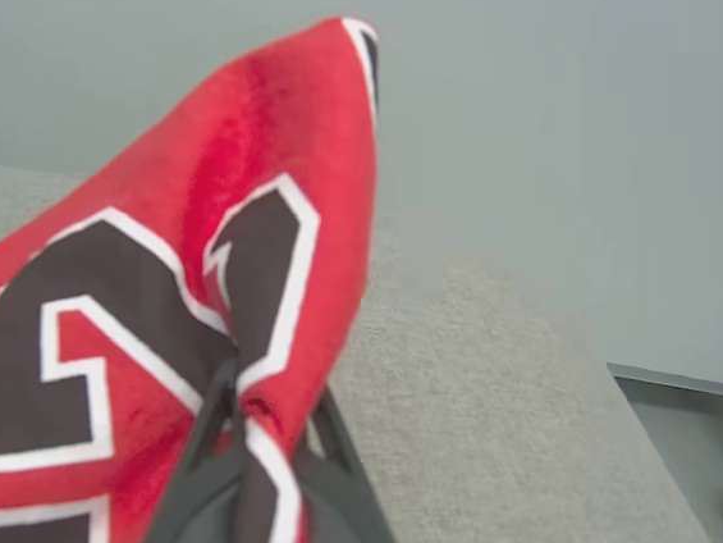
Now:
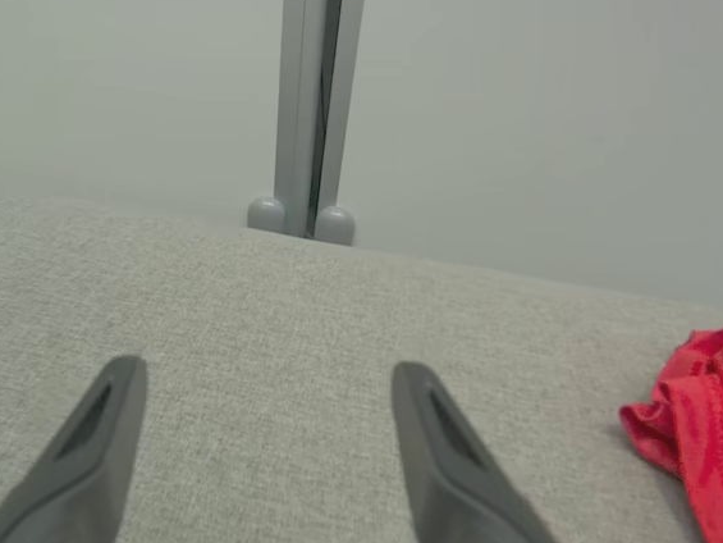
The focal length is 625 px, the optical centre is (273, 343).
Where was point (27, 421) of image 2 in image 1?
out of view
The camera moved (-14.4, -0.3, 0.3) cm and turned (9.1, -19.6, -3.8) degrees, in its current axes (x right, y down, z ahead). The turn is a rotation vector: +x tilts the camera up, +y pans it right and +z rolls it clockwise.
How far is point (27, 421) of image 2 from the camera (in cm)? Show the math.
Same point in image 1: out of view, so can't triangulate
Depth by eye: about 20.8 cm
